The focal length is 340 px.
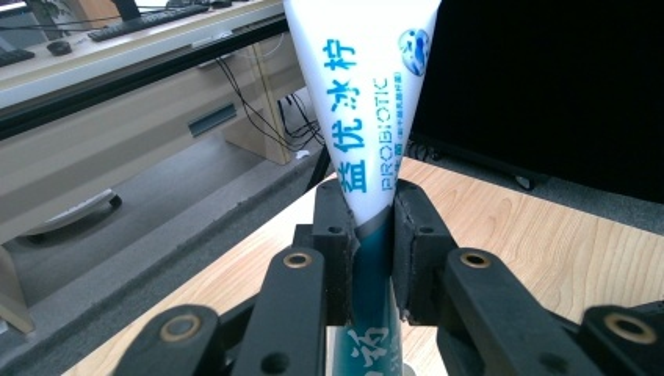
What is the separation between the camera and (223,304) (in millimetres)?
374

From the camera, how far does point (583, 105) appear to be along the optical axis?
62.6 cm

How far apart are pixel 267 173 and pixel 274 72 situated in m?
0.479

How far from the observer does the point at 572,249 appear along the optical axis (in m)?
0.356

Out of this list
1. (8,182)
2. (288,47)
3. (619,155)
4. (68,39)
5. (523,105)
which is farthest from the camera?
(288,47)

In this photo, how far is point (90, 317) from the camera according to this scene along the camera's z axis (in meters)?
1.160

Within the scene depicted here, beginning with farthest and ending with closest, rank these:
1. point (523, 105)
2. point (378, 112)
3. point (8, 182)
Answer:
point (8, 182)
point (523, 105)
point (378, 112)

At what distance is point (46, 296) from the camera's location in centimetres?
125.8

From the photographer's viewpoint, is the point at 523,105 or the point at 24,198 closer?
the point at 523,105

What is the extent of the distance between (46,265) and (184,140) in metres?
0.792

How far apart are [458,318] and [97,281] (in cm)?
155.4

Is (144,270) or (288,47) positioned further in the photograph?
(288,47)

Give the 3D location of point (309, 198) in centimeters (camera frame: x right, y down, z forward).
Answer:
(-3.4, 1.5, 50.1)

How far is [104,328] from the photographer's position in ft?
3.674

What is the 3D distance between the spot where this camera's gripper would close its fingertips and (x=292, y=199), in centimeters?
141.4

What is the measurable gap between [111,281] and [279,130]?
3.050 ft

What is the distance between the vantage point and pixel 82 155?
1.104 meters

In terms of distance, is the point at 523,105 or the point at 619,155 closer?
the point at 619,155

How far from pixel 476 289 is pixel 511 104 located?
2.534 ft

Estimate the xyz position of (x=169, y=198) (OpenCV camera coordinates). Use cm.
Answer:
(-79.0, 4.8, 165.0)

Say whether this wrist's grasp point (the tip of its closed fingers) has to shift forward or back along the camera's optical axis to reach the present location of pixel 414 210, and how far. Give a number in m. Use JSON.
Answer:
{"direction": "back", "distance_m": 0.028}

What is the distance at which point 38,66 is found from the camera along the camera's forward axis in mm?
1015

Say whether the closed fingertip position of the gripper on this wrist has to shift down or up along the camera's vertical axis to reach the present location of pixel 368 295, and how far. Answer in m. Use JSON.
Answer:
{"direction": "down", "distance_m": 0.022}

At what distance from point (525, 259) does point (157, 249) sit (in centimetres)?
137.1

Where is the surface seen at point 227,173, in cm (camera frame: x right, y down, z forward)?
(-53.8, -7.8, 175.1)

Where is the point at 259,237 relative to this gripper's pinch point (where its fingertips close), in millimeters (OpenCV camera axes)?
(-107, 58, 338)

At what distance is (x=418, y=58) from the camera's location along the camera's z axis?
0.081 meters
